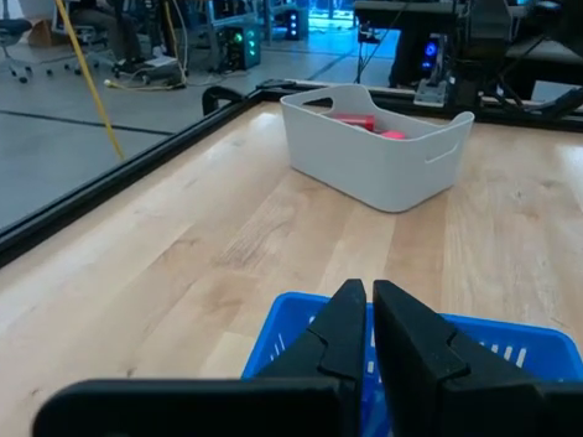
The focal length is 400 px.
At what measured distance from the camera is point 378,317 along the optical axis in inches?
3.60

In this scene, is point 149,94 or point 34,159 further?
point 149,94

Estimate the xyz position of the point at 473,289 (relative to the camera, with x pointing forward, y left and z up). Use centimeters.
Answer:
(30.6, -14.5, -5.6)

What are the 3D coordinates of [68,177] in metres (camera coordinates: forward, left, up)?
(2.505, 1.316, 0.242)

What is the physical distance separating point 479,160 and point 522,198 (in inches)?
4.16

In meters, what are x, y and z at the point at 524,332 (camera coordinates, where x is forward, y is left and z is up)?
(0.195, -0.120, -0.059)

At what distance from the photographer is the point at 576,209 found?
401 millimetres

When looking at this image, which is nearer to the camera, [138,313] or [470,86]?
[138,313]

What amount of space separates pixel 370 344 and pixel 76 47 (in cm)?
116.3

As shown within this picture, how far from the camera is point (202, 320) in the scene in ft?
0.958

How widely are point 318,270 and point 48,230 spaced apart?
0.836 ft

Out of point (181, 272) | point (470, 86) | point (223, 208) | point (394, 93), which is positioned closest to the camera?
point (181, 272)

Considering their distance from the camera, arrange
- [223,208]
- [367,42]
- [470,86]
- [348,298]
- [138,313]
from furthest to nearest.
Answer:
[367,42] > [470,86] > [223,208] > [138,313] > [348,298]

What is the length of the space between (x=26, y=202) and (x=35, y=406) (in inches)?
93.92

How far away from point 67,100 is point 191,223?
4.161 metres

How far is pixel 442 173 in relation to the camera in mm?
416

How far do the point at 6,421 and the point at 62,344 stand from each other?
5.3 centimetres

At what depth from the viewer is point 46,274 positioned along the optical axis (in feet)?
1.130

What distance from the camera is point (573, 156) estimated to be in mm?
520

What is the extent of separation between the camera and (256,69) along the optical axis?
481.4 centimetres

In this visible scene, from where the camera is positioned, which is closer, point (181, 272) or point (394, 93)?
point (181, 272)

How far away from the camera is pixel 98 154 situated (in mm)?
2821

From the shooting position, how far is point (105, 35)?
498.5cm
